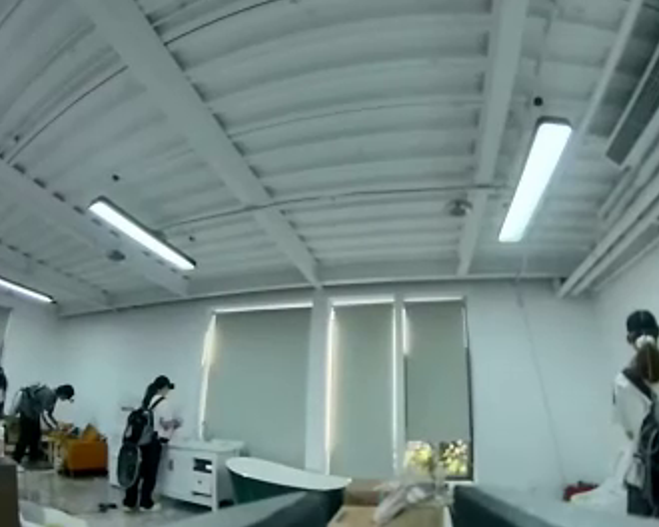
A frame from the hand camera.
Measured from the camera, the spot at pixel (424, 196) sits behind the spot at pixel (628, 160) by 1.08 m.
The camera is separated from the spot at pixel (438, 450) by 2.64 m.
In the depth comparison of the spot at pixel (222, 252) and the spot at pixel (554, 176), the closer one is the spot at pixel (554, 176).
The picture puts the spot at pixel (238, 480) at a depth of 2.28 m.
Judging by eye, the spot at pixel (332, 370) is 3.31 m from the camera.
